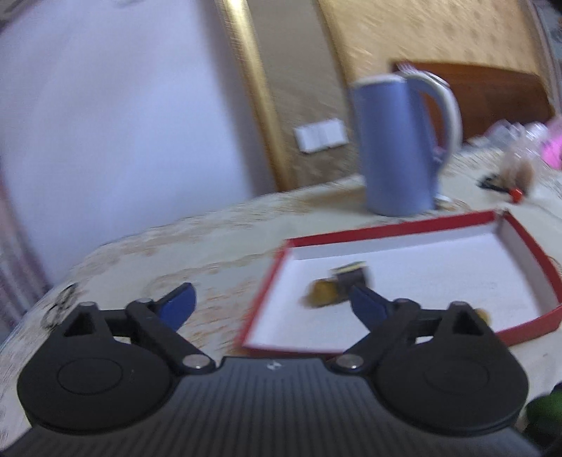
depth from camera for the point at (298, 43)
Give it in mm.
Looks like 792 mm.
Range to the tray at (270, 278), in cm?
I'd estimate 30.3 cm.
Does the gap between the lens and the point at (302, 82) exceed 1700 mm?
No
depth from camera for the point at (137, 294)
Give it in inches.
It's about 15.7 in away.
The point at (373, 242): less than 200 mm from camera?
No
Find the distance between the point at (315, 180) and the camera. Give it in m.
The camera is 0.959 m from the point at (315, 180).
